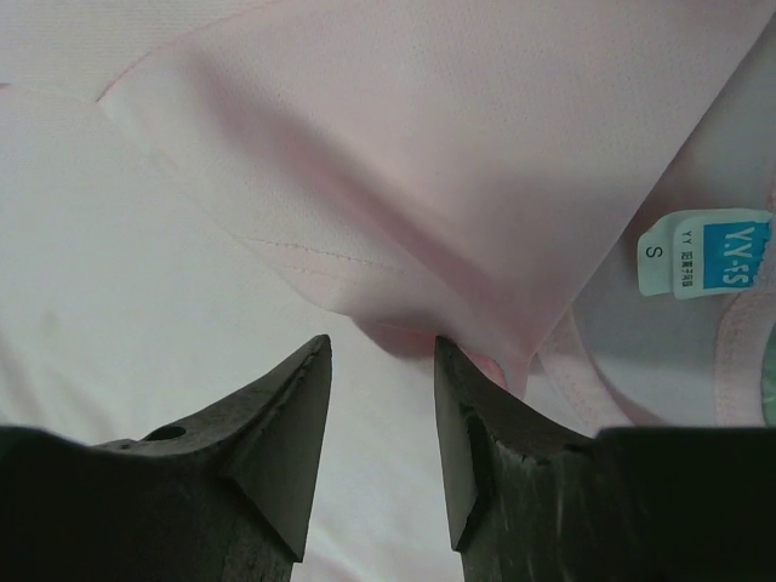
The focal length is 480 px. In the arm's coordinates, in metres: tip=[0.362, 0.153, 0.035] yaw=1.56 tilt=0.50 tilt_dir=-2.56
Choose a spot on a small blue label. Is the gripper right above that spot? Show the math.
Small blue label: at (734, 245)
Going straight down, the gripper lands at: (398, 319)
Gap right in the picture ~ 0.093 m
Gap up in the picture ~ 0.038 m
Picture right, in the arm's axes = (cos(yaw), sin(yaw)) = (cos(1.56), sin(1.56)) = (0.011, 1.000)
Picture up, in the arm's axes = (-sin(yaw), cos(yaw)) = (-1.000, 0.011)
Move = gap right * picture right + gap up * picture up = 0.093 * (0.011, 1.000) + 0.038 * (-1.000, 0.011) = (-0.037, 0.093) m
Goal = tip + move = (0.362, 0.153) + (-0.037, 0.093) = (0.325, 0.246) m
Length of the move = sqrt((-0.037)**2 + 0.093**2) = 0.100 m
Lined up (within 0.02 m)? 0.100 >= 0.02, so no
